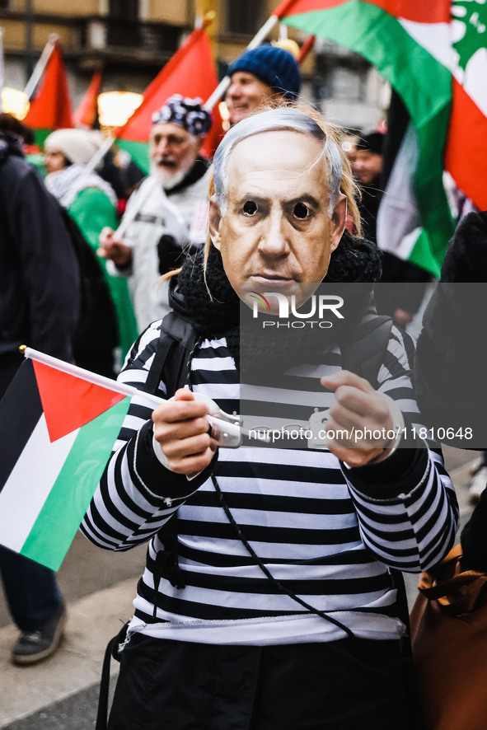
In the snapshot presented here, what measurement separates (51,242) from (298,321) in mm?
1738

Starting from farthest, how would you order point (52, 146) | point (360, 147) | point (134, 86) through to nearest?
point (134, 86) > point (52, 146) > point (360, 147)

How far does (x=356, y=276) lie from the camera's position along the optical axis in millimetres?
1332

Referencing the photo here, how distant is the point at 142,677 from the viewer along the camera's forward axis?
134 centimetres

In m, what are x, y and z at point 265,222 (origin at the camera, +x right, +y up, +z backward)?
(0.03, 0.21, -1.22)

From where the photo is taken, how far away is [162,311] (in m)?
3.78

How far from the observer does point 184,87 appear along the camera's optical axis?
15.3ft

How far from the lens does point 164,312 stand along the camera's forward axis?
3.77m

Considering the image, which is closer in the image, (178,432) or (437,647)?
(178,432)

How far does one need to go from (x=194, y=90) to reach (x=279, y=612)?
390 centimetres

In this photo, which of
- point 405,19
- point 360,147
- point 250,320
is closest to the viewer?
point 250,320

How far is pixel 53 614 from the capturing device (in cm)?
297

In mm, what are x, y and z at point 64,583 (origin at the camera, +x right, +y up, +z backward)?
(-776, -949, -3621)

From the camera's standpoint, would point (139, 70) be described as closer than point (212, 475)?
No

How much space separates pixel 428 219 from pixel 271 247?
1.81 meters

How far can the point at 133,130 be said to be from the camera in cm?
469

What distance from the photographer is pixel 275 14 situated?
358cm

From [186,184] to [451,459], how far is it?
7.65 ft

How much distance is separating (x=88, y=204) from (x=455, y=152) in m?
2.93

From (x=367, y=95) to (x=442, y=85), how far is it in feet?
86.9

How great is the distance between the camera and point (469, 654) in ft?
4.07

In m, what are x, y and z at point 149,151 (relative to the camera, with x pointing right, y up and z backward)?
(-0.49, 1.10, -4.31)

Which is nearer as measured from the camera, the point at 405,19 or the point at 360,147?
the point at 405,19
